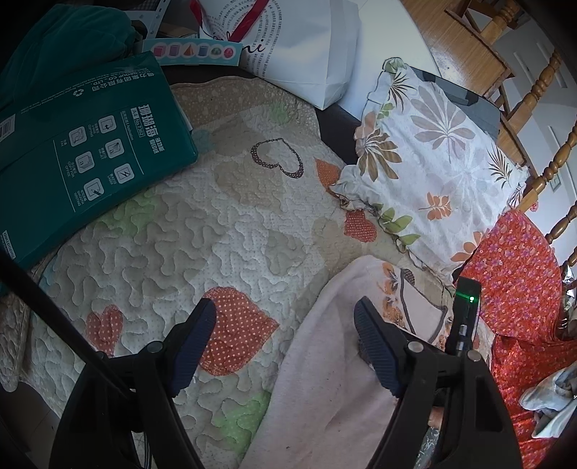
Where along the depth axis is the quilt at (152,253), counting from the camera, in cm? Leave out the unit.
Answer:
19.9
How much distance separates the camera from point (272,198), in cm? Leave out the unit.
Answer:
33.1
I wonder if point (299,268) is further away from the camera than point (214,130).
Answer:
nope
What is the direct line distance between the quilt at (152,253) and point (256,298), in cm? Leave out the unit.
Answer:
12.5
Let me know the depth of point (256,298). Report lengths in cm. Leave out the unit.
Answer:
24.3
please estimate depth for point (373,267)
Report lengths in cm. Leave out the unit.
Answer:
36.9
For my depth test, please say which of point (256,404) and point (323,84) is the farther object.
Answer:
point (323,84)
